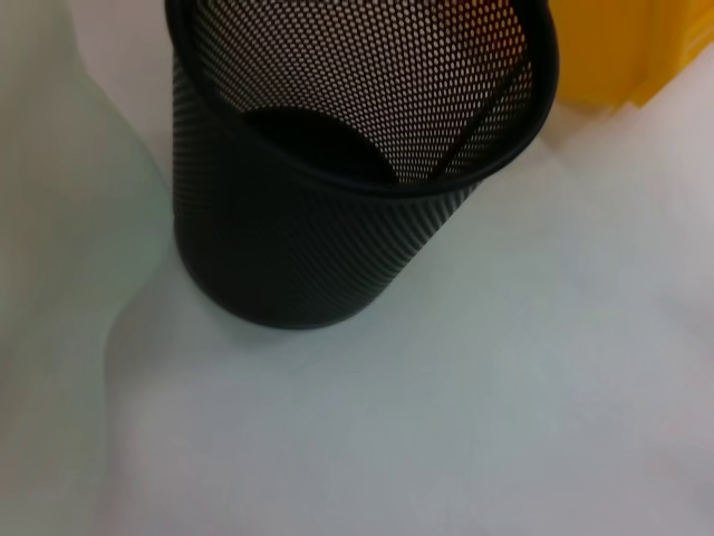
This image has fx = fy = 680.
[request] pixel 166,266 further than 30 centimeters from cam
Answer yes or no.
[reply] No.
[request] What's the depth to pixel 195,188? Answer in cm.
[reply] 17.0 centimeters.
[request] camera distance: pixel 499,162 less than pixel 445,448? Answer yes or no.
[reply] Yes.
